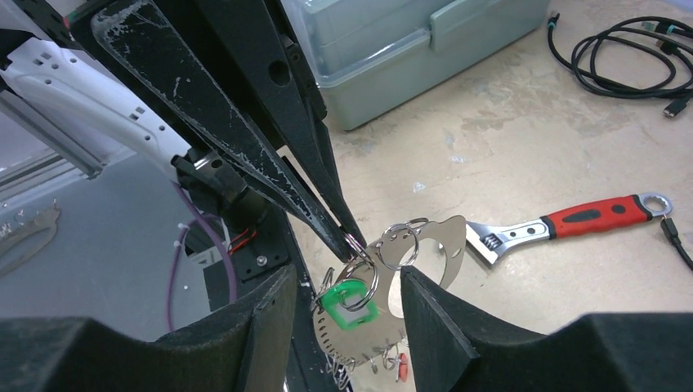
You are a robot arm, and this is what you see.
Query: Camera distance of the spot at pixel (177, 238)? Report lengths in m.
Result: About 0.518 metres from the camera.
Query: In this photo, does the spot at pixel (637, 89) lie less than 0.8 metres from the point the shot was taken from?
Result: yes
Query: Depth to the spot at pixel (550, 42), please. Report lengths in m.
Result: The depth is 0.573 metres.
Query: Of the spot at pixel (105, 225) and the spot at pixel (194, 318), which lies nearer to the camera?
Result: The spot at pixel (194, 318) is nearer.
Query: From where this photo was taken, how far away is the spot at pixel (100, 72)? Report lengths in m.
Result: Estimated at 0.394 metres.
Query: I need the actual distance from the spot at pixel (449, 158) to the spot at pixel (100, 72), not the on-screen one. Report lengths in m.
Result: I get 0.441 metres.
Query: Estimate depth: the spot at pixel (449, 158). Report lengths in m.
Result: The camera is 0.498 metres from the spot at pixel (449, 158).
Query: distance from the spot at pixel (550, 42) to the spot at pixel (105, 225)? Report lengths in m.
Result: Straight line: 0.780 metres.
